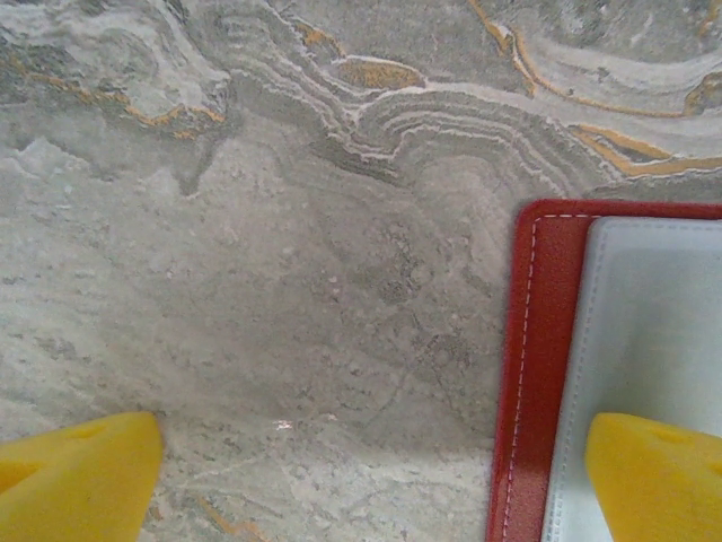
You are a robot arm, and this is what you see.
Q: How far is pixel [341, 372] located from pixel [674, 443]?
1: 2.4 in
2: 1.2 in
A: 1: 2.4 in
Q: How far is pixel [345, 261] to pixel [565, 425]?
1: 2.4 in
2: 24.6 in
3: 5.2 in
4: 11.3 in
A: 1: 2.4 in
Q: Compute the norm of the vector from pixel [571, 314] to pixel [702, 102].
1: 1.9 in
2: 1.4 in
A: 1: 1.9 in
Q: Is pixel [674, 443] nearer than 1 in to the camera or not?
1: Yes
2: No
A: 2: No
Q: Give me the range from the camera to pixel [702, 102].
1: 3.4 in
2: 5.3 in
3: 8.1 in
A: 1: 3.4 in
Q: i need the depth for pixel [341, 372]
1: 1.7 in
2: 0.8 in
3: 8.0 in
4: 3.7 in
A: 4: 3.7 in
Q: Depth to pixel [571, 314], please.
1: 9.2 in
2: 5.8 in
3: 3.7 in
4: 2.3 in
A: 3: 3.7 in
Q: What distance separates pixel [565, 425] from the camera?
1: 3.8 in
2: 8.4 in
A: 1: 3.8 in
